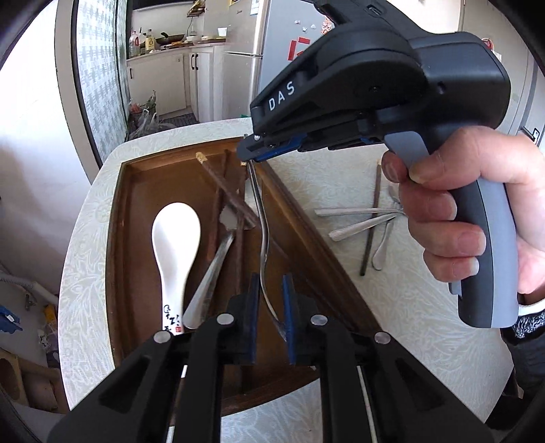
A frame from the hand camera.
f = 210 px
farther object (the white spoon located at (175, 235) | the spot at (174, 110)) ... The spot at (174, 110).
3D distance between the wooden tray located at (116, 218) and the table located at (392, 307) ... 273 mm.
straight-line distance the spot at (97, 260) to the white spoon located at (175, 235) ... 103 mm.
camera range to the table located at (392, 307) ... 161 mm.
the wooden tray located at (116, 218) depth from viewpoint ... 160 mm.
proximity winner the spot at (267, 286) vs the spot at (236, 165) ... The spot at (267, 286).
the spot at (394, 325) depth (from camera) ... 149 mm.
